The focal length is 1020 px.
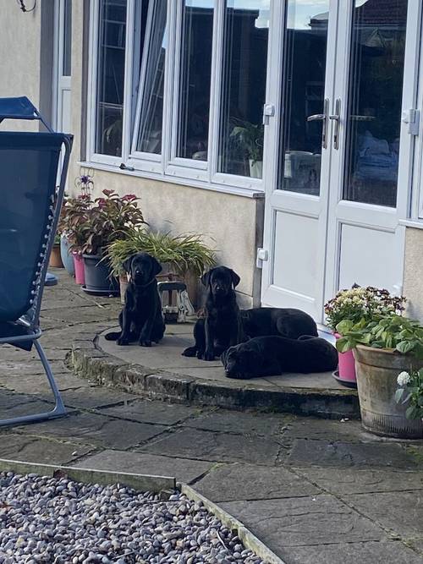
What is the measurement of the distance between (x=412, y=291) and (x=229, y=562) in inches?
91.1

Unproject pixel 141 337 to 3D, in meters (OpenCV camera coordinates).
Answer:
(-0.40, 0.32, 5.79)

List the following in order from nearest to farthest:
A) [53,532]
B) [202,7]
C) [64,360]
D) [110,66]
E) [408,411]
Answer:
[53,532] → [408,411] → [64,360] → [202,7] → [110,66]

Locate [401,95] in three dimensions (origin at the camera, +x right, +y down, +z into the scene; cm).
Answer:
(100, -98, 534)

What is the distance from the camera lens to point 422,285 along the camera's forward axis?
5.05m

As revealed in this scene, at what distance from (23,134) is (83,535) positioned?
6.32ft

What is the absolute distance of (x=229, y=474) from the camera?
4.01 m

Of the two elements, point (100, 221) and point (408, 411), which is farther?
point (100, 221)

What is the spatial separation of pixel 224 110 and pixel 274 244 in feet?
3.75

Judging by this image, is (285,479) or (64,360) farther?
(64,360)

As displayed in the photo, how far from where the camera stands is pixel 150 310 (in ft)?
19.0

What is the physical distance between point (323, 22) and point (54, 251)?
389 cm

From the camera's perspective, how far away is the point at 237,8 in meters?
6.82

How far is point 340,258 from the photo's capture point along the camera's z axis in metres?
5.84

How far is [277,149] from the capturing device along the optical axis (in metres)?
6.43

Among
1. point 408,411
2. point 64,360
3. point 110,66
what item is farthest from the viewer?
point 110,66

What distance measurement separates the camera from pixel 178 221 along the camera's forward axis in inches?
297

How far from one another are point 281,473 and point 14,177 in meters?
1.79

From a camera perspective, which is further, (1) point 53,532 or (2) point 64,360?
(2) point 64,360

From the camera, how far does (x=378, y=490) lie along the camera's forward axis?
12.7 feet

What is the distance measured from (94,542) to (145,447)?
1018 millimetres

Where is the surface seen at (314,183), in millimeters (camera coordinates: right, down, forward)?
(617, -589, 6113)

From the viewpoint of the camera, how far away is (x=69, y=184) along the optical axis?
31.5ft
